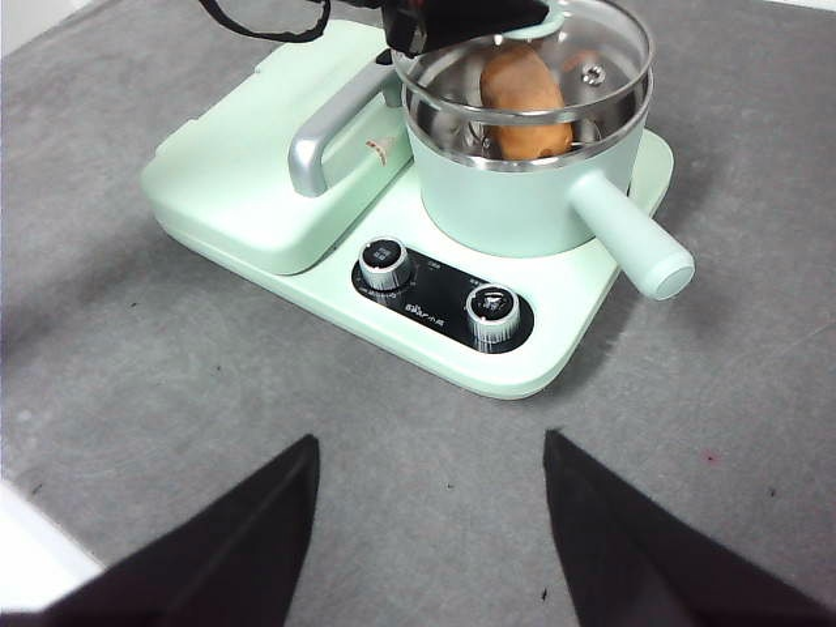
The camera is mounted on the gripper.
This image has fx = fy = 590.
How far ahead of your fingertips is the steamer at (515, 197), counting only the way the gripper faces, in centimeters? 24.9 centimeters from the fingertips.
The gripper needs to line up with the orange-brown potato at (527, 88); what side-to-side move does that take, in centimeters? 6.1 centimeters right, more or less.
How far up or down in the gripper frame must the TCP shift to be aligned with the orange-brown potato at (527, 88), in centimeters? Looks like 6.9 centimeters up.
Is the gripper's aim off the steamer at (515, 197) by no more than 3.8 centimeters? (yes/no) No
